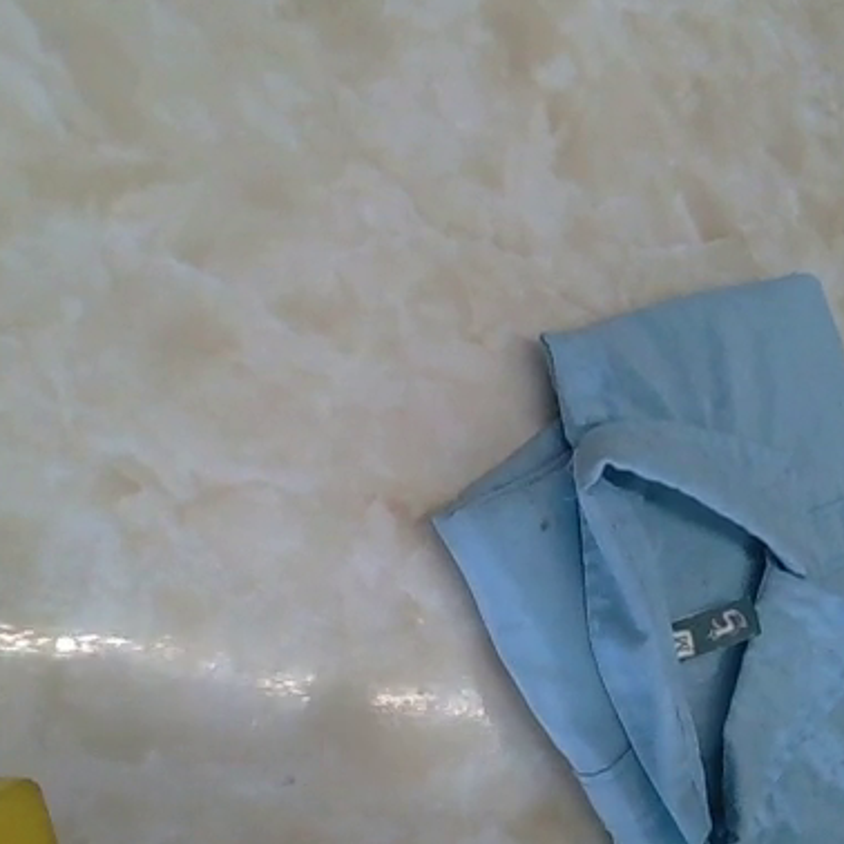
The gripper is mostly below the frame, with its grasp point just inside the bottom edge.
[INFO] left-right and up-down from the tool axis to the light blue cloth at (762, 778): 105 mm to the right and 169 mm down
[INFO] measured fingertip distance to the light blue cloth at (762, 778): 274 mm
